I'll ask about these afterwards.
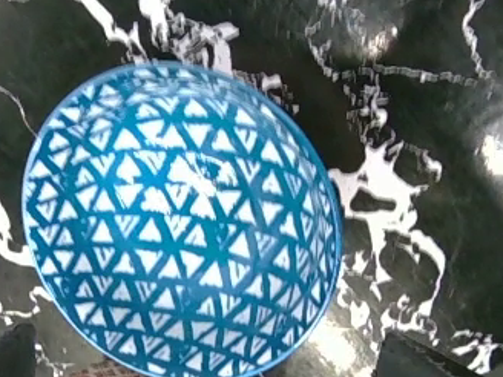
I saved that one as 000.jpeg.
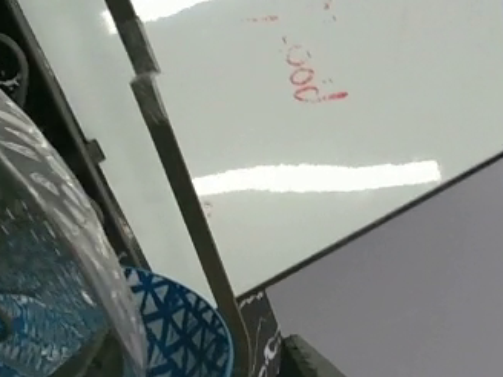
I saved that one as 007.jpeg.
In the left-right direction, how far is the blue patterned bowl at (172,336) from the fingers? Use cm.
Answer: Left by 1.2 centimetres
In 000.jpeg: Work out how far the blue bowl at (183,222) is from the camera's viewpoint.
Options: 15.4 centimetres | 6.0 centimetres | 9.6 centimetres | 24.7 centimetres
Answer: 24.7 centimetres
